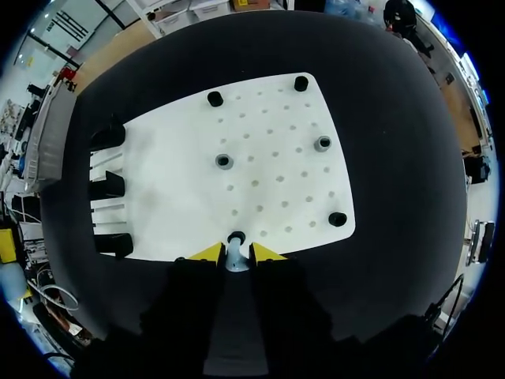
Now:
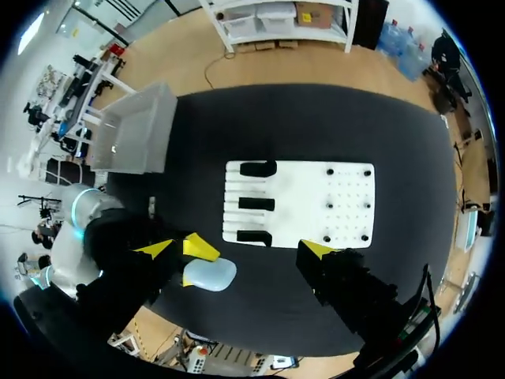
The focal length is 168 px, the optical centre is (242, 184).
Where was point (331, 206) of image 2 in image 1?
[227, 162]
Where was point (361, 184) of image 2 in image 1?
[295, 106]
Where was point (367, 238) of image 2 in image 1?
[343, 217]
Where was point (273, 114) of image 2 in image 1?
[145, 66]
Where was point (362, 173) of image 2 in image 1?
[290, 87]
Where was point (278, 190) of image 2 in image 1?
[137, 160]
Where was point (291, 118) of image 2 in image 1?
[165, 59]
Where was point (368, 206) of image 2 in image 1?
[326, 144]
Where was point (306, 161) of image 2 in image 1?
[177, 99]
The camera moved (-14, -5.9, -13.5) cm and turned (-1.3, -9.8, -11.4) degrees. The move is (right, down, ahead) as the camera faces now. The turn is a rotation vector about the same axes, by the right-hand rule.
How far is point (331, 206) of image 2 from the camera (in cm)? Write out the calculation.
Same point in image 1: (227, 162)
Lens distortion: too large to triangulate
Estimated depth: about 25.9 cm
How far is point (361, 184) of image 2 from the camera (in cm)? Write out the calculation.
Same point in image 1: (295, 106)
Lens distortion: too large to triangulate
Estimated depth: about 25.4 cm
